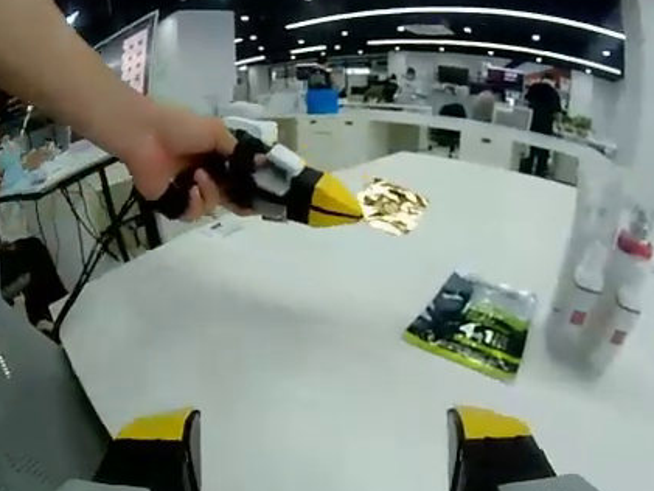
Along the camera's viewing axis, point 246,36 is 194.2 inches out.
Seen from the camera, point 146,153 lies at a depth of 9.4 inches.
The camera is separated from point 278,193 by 11.0 inches.
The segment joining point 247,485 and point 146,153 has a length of 10.5 inches.
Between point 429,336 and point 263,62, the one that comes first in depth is point 429,336.
